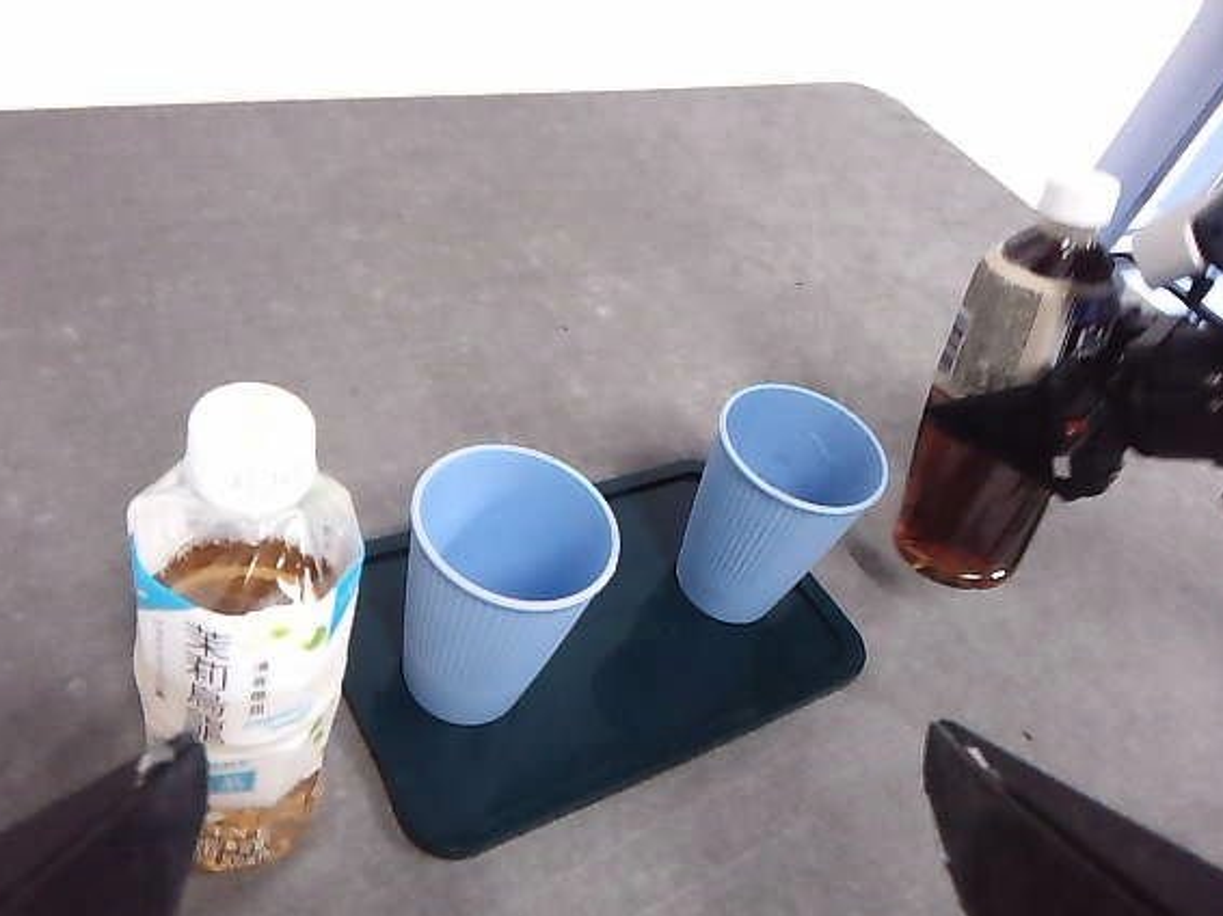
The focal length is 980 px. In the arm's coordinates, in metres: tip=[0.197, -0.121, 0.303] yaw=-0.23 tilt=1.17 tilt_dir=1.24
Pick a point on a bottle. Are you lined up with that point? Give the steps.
Bottle: at (973, 510)
Spot straight below the gripper: below the image
Gap right in the image ≈ 0.259 m
Gap up in the image ≈ 0.304 m
Image right, in the arm's axes = (cos(yaw), sin(yaw)) = (cos(-0.23), sin(-0.23)) = (0.974, -0.228)
Image up, in the arm's axes = (-sin(yaw), cos(yaw)) = (0.228, 0.974)
Move = gap right * image right + gap up * image up = 0.259 * (0.974, -0.228) + 0.304 * (0.228, 0.974) = (0.322, 0.237) m
Target = tip + move = (0.197, -0.121) + (0.322, 0.237) = (0.519, 0.116) m
Distance to move = sqrt(0.322^2 + 0.237^2) = 0.400 m
Lined up (within 0.02 m)? 0.400 >= 0.02, so no
